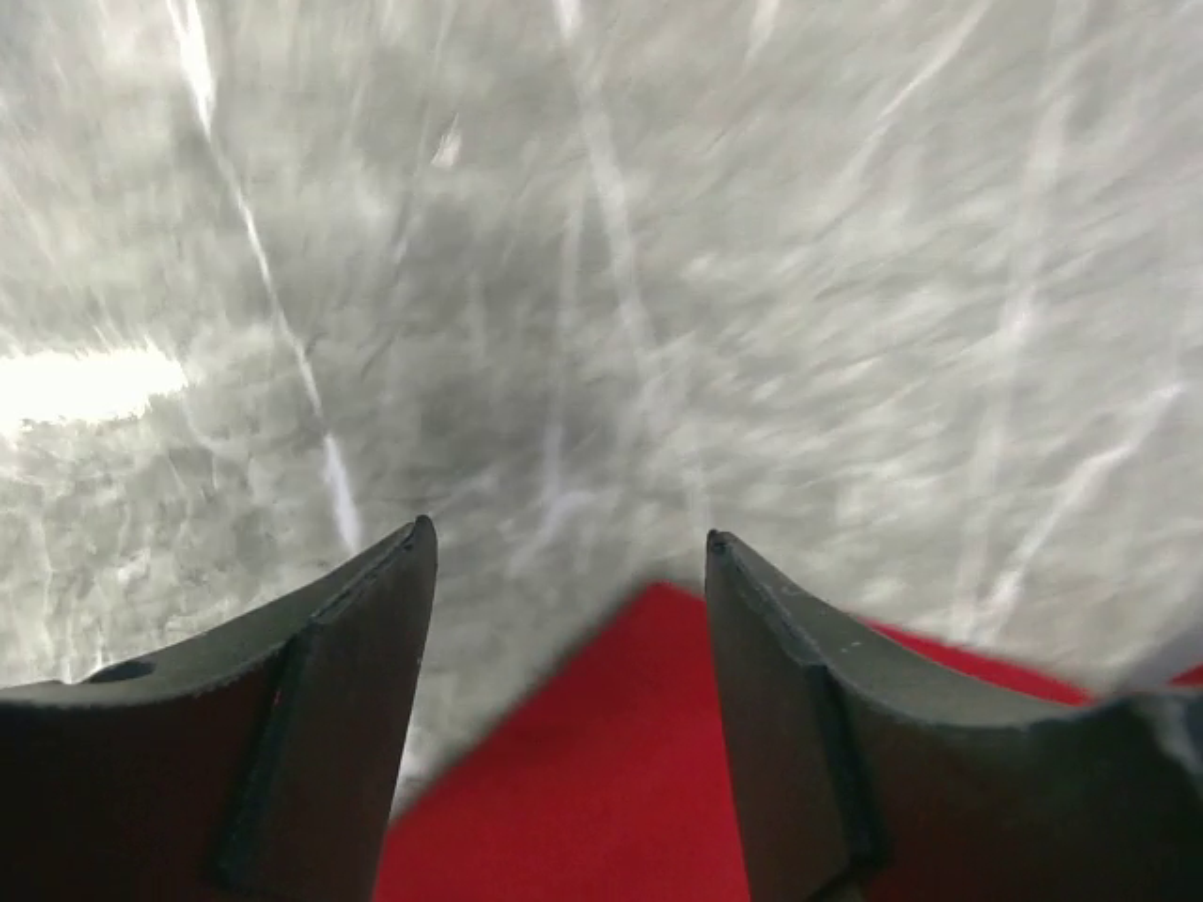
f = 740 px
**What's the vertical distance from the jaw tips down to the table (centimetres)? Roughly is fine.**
7 centimetres.

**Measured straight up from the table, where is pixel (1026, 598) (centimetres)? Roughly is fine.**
0 centimetres.

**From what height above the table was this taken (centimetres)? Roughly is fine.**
20 centimetres.

